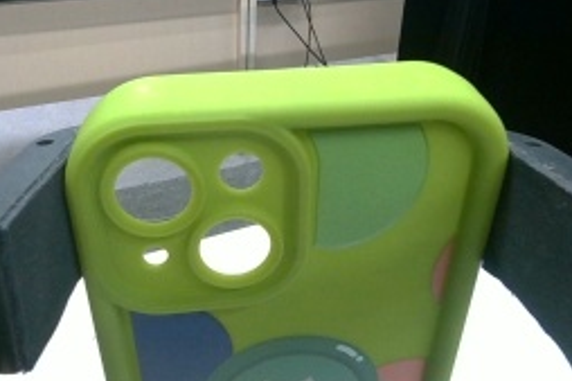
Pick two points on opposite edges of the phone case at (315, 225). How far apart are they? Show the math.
Real size ~ 7.2 cm
Edge pixels: (73, 225), (489, 225)
Size in the image = 489 - 73 = 416 px
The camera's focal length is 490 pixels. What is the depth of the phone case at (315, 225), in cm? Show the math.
Distance from the camera = focal length * real size / size in the image = 490 * 7.2 / 416 = 8.5 cm
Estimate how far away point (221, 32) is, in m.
1.684
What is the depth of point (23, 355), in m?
0.068
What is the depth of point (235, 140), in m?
0.076
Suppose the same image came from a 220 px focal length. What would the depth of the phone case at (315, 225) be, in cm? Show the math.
Distance from the camera = focal length * real size / size in the image = 220 * 7.2 / 416 = 3.8 cm
